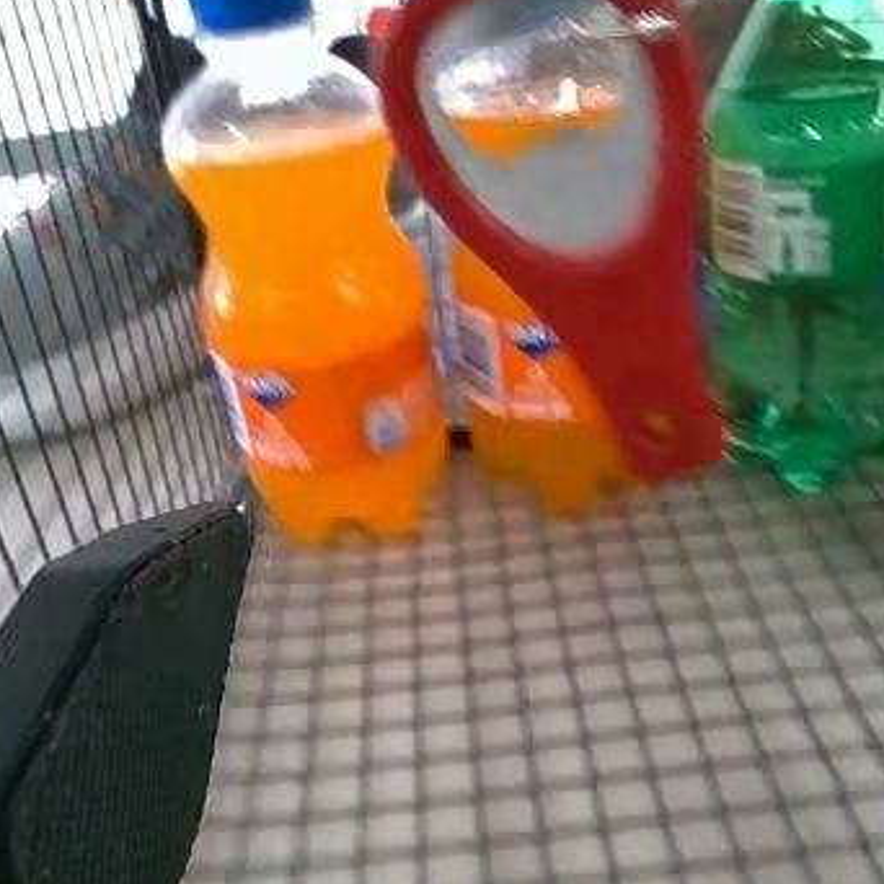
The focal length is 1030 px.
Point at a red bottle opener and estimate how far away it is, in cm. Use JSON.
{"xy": [621, 303], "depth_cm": 28.6}
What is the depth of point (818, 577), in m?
0.289
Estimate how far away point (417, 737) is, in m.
0.248
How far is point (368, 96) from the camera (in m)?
0.262
